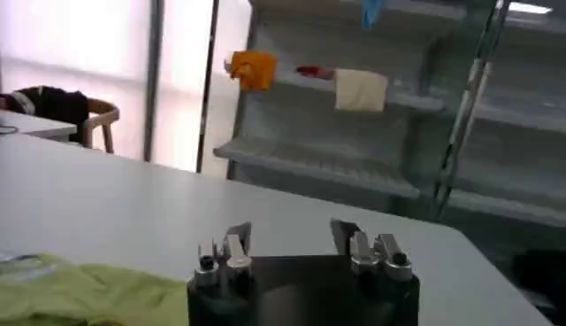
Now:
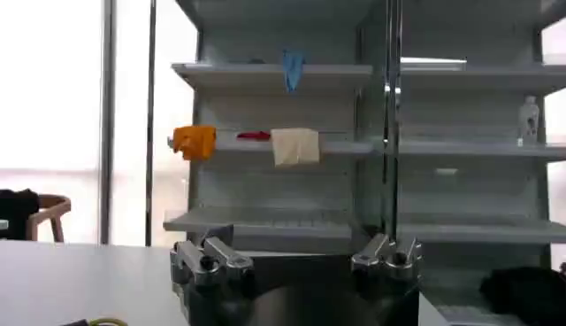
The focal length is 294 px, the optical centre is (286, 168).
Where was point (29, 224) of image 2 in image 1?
[85, 130]
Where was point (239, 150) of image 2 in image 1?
[298, 85]
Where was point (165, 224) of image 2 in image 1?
[215, 150]
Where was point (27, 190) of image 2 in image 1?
[78, 92]
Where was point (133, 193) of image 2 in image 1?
[178, 111]
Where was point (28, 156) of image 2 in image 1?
[77, 57]
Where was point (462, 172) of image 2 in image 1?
[527, 145]
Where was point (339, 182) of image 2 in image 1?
[390, 135]
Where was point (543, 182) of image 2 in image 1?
out of view
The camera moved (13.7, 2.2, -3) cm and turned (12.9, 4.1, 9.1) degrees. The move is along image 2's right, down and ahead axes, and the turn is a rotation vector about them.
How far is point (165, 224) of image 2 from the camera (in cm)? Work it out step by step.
In image 1: (215, 150)
Lens distortion: small
With the camera's turn undone = (215, 150) rotated by (-12.9, -4.1, -9.1) degrees = (194, 230)
Disparity in x = 194 - 165 = 29 px
Pixels from centre = 194 - 286 = -92 px
Depth = (focal length * move right - pixels from centre * move ahead) / disparity = (294 * 13.7 - (-92) * (-3)) / 29 = (4027.8 - 276) / 29 = 3751.8 / 29 = 129.4 cm
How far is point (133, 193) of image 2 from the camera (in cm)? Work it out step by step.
In image 1: (178, 111)
Lens distortion: small
With the camera's turn undone = (178, 111) rotated by (-12.9, -4.1, -9.1) degrees = (152, 197)
Disparity in x = 152 - 133 = 19 px
Pixels from centre = 152 - 286 = -134 px
Depth = (focal length * move right - pixels from centre * move ahead) / disparity = (294 * 13.7 - (-134) * (-3)) / 19 = (4027.8 - 402) / 19 = 3625.8 / 19 = 190.8 cm
